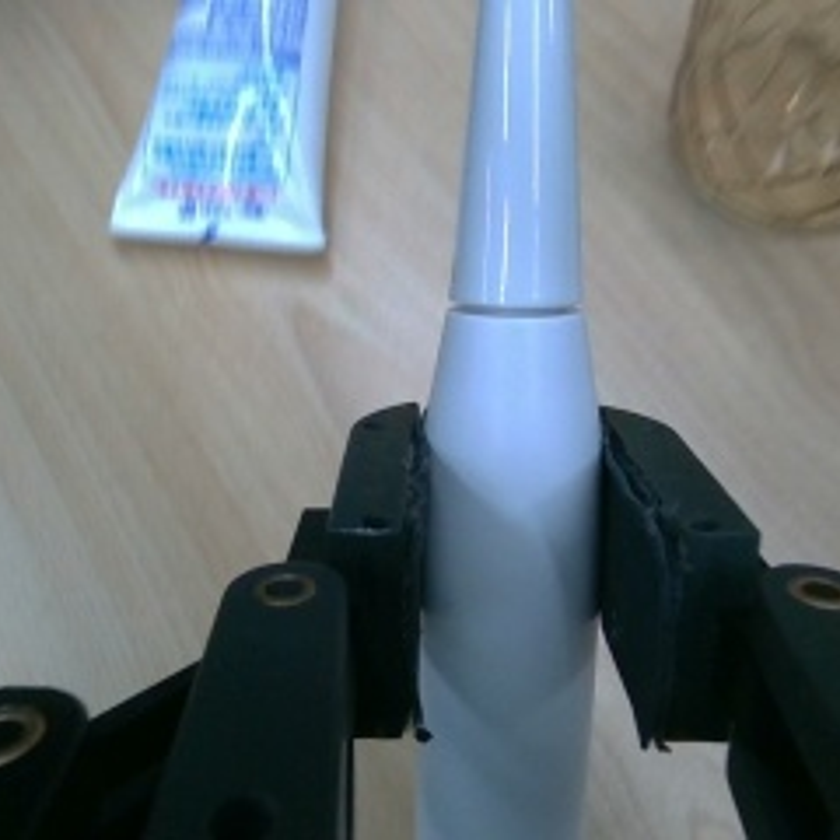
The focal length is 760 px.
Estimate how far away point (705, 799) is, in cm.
16.2
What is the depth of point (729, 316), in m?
0.198
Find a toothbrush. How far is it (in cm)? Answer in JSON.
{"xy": [509, 411], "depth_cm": 8.9}
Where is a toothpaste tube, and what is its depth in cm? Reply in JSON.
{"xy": [222, 183], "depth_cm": 20.7}
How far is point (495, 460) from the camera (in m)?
0.089
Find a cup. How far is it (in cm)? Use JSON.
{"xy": [834, 92], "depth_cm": 16.2}
